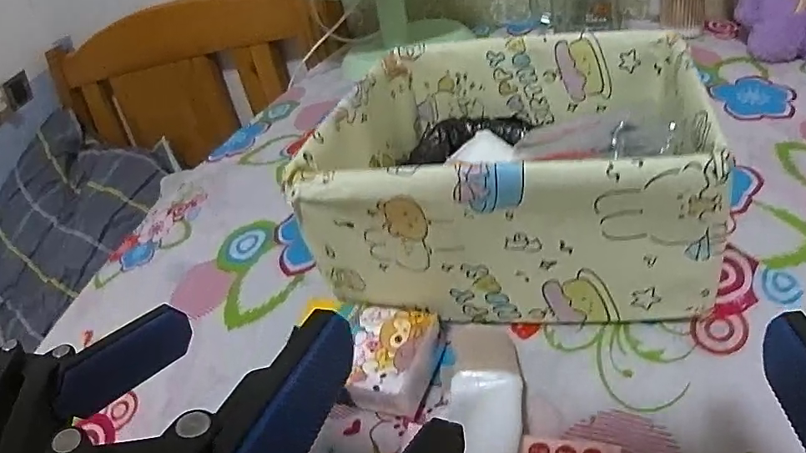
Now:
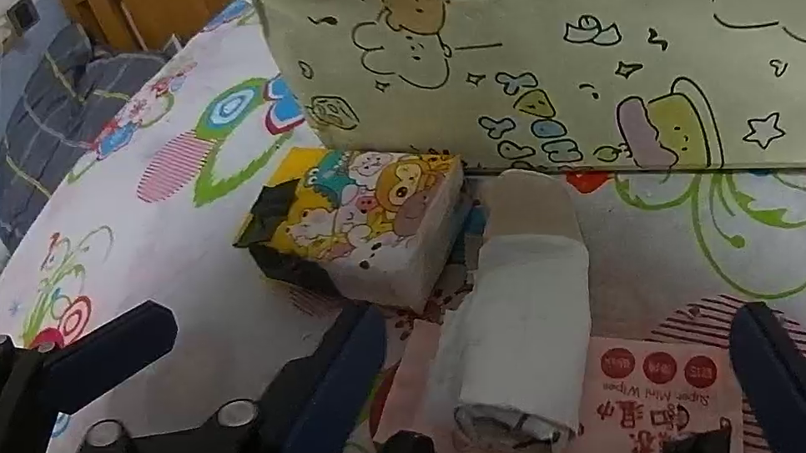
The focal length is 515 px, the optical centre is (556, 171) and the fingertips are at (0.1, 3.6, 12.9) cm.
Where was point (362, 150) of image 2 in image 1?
[367, 305]
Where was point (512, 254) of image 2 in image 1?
[473, 384]
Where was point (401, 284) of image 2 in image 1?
[401, 401]
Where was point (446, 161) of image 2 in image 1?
[427, 317]
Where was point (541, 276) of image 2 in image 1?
[491, 398]
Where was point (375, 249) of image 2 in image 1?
[382, 378]
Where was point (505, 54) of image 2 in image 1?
[466, 254]
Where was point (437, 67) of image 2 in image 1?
[421, 259]
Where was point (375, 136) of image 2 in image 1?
[377, 297]
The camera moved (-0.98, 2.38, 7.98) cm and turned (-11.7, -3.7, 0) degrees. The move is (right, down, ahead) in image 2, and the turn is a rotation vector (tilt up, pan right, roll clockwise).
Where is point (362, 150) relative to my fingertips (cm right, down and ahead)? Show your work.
Match in image 1: (367, 305)
Lens distortion: too large to triangulate
Depth by eye ≈ 17.9 cm
Right of the camera ≈ -7.1 cm
Down from the camera ≈ -0.8 cm
Offset = (right, down, depth) − fingertips = (-7.1, -0.8, 17.9) − (0.1, 3.6, 12.9) = (-7.2, -4.4, 5.0) cm
Between the fingers? no
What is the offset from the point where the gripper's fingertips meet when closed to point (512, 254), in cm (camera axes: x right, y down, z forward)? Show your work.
Match in image 1: (473, 384)
Lens distortion: too large to triangulate
Depth by eye ≈ 13.8 cm
Right of the camera = (x − centre x) × depth ÷ focal length = (512 − 556) × 13.8 ÷ 515 = -1.2 cm
Down from the camera = (y − centre y) × depth ÷ focal length = (254 − 171) × 13.8 ÷ 515 = 2.2 cm
Offset = (right, down, depth) − fingertips = (-1.2, 2.2, 13.8) − (0.1, 3.6, 12.9) = (-1.3, -1.4, 0.9) cm
Between the fingers? maybe
